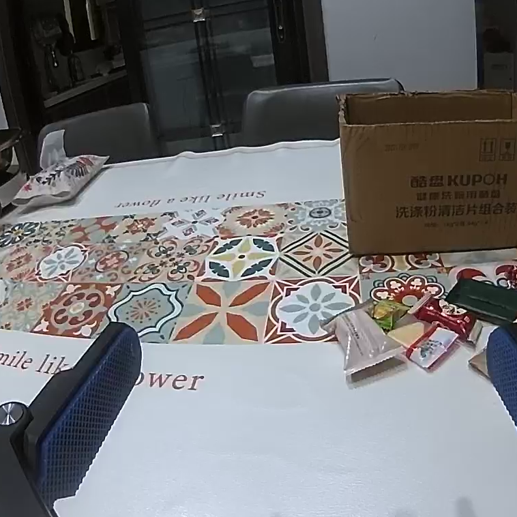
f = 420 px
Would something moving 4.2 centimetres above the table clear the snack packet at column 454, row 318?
yes
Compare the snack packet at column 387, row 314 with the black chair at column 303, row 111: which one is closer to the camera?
the snack packet
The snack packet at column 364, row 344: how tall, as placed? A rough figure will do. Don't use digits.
three centimetres
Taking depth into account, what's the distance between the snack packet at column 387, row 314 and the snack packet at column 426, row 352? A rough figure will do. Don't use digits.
five centimetres
